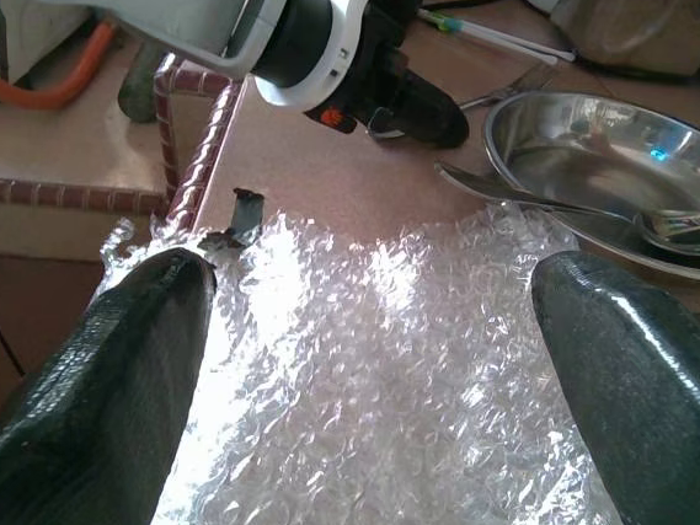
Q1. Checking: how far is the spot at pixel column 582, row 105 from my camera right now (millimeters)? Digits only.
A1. 302

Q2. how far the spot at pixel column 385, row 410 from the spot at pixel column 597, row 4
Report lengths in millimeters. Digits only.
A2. 422

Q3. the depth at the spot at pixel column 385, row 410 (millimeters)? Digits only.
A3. 143

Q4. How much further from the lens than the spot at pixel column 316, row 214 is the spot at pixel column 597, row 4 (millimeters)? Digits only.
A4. 160

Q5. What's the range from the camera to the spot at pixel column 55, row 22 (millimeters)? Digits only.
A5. 563

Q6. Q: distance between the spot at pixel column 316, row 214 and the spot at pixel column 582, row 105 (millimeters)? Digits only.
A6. 188

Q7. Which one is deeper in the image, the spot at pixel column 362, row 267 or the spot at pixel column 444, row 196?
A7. spot at pixel column 444, row 196

